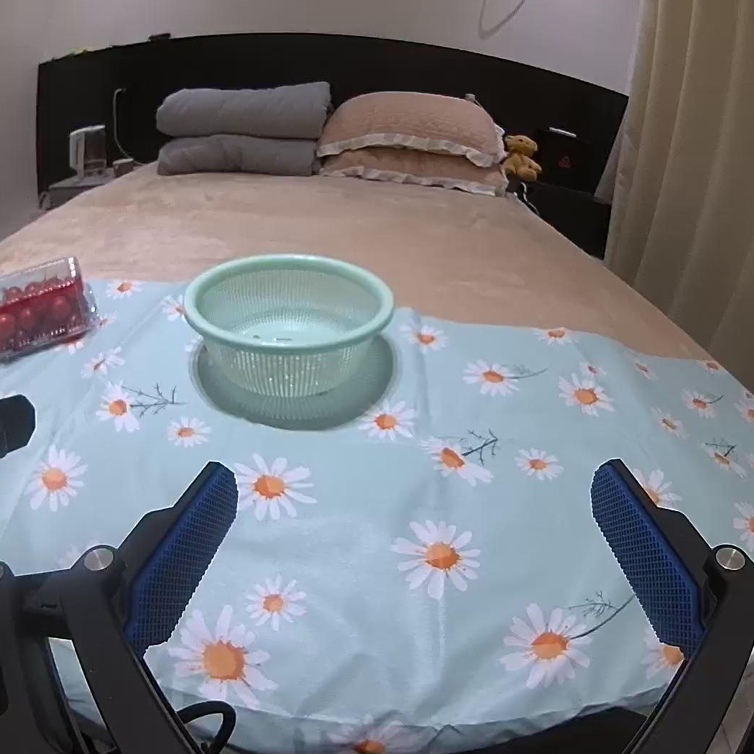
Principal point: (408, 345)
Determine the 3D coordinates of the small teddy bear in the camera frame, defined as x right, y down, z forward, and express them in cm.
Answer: (49.3, -86.0, 178.4)
